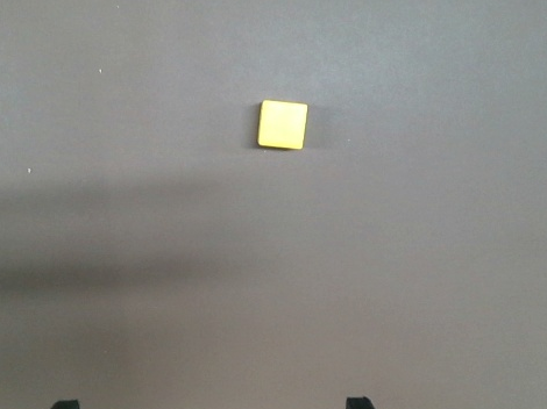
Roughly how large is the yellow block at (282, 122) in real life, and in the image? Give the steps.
True size ~ 5.2 cm
Edge pixels: (280, 148), (285, 101)
Apparent size = sqrt((285 - 280)**2 + (148 - 101)**2) = 47 px
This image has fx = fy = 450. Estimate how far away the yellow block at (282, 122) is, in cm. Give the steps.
Depth = focal length * true size / apparent size = 450 * 5.2 / 47 = 49.8 cm
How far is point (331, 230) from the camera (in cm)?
58.8
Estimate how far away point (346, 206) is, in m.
0.579
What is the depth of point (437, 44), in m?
0.526
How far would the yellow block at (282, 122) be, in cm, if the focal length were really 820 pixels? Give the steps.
Depth = focal length * true size / apparent size = 820 * 5.2 / 47 = 90.7 cm
